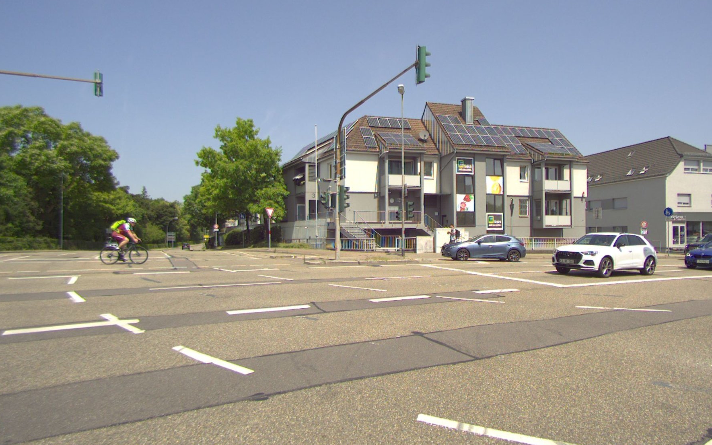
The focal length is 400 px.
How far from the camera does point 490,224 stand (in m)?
33.1

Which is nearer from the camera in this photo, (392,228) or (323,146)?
(392,228)

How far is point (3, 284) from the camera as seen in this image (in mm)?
9053

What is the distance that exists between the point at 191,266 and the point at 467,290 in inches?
364

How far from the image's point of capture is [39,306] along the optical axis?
677 centimetres

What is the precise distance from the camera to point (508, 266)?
16200mm

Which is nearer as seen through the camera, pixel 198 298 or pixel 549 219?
pixel 198 298

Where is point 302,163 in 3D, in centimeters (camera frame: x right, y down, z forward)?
(-521, -559, 3903)

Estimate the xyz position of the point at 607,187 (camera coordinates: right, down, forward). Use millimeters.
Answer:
(30238, -4068, 47148)

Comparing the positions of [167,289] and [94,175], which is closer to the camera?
[167,289]

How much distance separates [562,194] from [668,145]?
17174mm

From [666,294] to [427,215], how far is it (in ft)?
81.9

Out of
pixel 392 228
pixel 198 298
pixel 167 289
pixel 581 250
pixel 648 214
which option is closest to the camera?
pixel 198 298

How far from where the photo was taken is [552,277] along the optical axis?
12.6m

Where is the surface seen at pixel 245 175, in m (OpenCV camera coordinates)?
(-9.37, -3.80, 33.84)

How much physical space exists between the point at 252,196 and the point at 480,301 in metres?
30.6

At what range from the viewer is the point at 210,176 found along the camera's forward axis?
37.8m

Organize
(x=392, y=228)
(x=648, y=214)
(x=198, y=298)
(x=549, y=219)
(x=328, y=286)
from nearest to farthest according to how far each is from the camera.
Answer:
1. (x=198, y=298)
2. (x=328, y=286)
3. (x=392, y=228)
4. (x=549, y=219)
5. (x=648, y=214)

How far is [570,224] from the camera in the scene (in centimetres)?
3617

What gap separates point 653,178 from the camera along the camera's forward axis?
41.6 meters

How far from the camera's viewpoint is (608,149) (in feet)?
171

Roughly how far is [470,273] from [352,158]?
20.9 metres

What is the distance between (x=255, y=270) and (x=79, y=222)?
2311 inches
